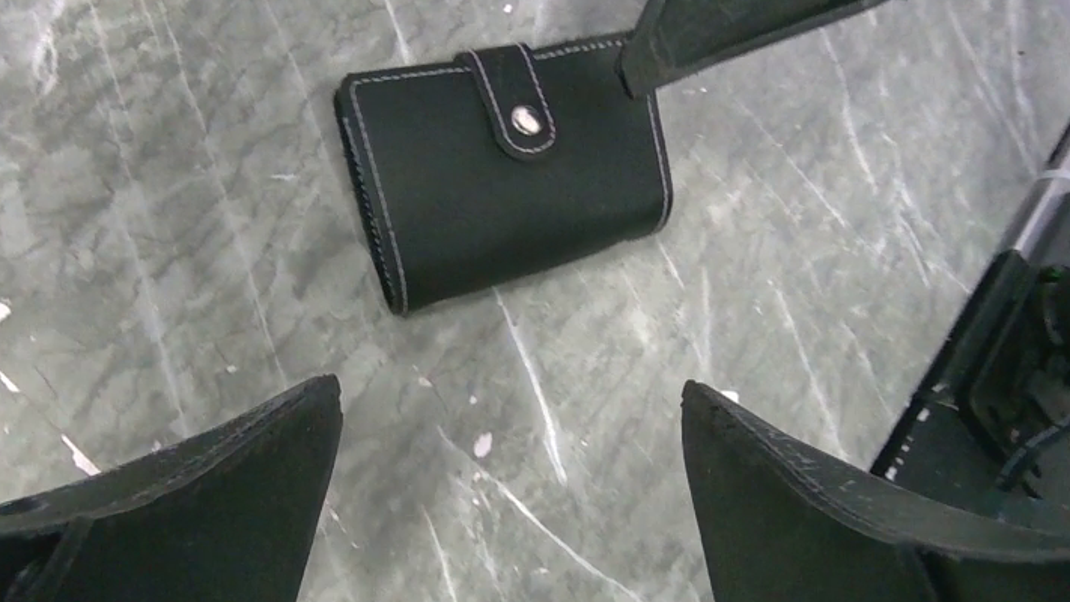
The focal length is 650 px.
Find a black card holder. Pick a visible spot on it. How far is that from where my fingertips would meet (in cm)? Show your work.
Where the fingertips would meet: at (508, 392), depth ≈ 14.9 cm
Black card holder: at (503, 145), depth ≈ 21.3 cm
Forward = object depth − fingertip depth = 21.3 − 14.9 = 6.4 cm
Right of the fingertips ≈ -0.4 cm
Down from the fingertips ≈ -7.3 cm
Total distance = √(forward² + right² + down²) = √(6.4² + (-0.4)² + (-7.3)²) = 9.7 cm
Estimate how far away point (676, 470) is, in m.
0.25
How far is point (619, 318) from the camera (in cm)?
25.1
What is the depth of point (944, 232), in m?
0.34
